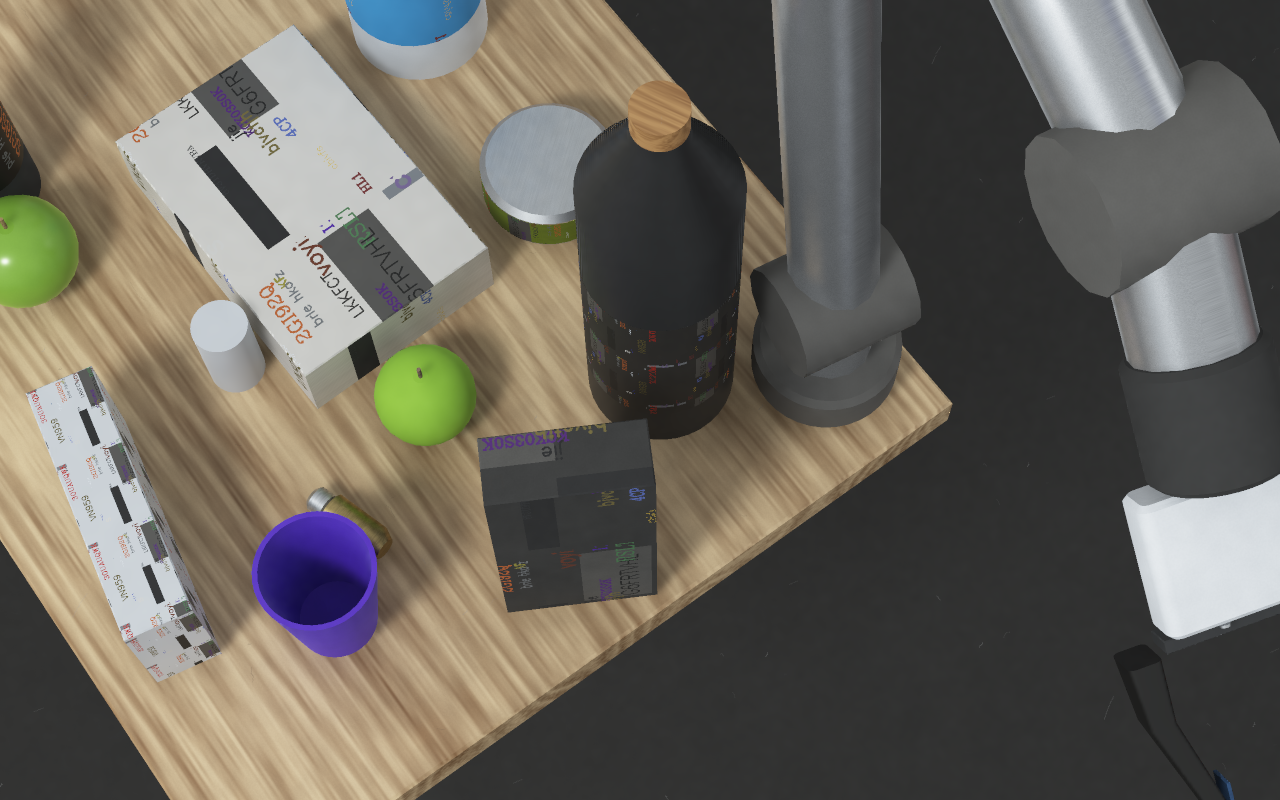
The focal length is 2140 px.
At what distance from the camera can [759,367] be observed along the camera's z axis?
4.146 ft

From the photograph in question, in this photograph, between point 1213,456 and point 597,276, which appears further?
point 597,276

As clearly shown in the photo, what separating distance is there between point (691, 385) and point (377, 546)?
0.670 feet

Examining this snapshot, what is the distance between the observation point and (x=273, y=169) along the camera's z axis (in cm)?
129.7

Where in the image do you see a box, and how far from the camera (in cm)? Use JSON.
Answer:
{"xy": [307, 214], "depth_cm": 128.5}

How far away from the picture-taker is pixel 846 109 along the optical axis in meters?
1.037

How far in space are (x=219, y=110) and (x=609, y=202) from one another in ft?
1.193

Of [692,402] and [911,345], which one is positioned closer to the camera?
[692,402]

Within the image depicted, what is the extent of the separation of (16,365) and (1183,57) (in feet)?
4.732

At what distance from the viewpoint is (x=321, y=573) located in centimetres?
123.1

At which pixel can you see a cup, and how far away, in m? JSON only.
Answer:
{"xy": [319, 581], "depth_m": 1.238}

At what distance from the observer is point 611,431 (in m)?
1.087

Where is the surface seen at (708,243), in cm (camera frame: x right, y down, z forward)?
(3.4, -7.8, 106.5)

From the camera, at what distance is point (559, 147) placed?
4.325 feet

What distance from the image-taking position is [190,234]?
1281mm

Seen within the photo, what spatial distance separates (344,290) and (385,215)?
0.054 metres

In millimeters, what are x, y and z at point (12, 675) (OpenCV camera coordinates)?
(-603, 265, 2061)

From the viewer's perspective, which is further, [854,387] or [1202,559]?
[854,387]

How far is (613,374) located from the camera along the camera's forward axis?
1.213 meters
